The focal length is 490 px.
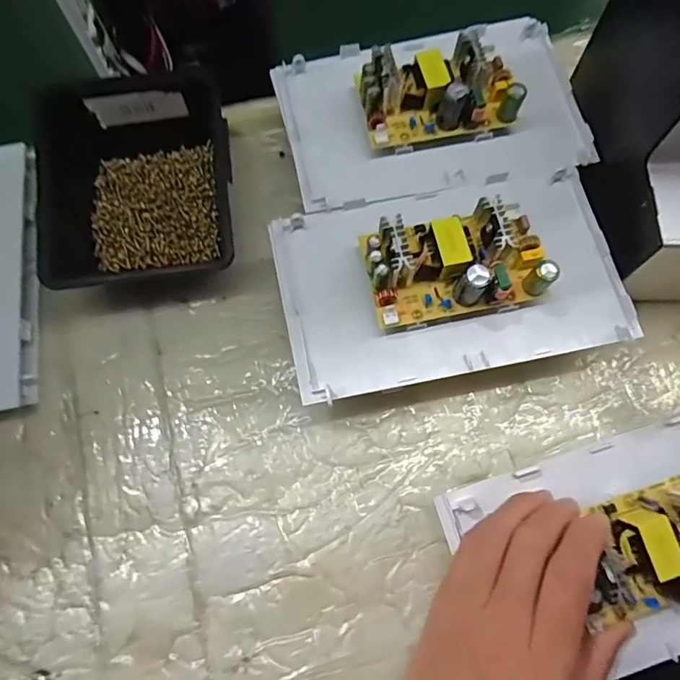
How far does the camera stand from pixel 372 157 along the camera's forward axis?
32.8cm

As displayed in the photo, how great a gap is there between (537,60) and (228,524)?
1.242 feet

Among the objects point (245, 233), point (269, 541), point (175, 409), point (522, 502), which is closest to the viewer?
point (522, 502)

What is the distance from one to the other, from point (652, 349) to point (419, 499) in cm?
18.4

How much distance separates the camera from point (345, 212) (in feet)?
1.021

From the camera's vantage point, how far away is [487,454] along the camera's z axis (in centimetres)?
30.4

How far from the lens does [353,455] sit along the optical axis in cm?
30.6

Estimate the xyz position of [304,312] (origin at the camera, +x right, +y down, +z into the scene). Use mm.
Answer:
(-21, -17, 293)

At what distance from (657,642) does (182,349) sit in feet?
1.087

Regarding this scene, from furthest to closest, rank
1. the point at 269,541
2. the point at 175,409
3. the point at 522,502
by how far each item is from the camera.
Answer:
the point at 175,409 → the point at 269,541 → the point at 522,502

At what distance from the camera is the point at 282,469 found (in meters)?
0.304

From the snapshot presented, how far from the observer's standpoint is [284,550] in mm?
287

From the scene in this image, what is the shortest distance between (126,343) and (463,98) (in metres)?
0.269

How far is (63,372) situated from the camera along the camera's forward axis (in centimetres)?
32.9

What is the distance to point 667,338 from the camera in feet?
1.075

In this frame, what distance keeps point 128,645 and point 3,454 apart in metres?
0.143

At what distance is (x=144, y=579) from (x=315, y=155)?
28.3 cm

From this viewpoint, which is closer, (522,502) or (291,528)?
(522,502)

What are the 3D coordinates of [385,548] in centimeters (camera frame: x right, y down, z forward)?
(2.6, 12.2, 28.8)

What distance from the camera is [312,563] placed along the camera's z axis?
28.4 cm

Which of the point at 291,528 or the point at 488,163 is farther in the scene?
the point at 488,163

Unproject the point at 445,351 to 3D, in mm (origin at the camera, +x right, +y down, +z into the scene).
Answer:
(61, 7, 285)
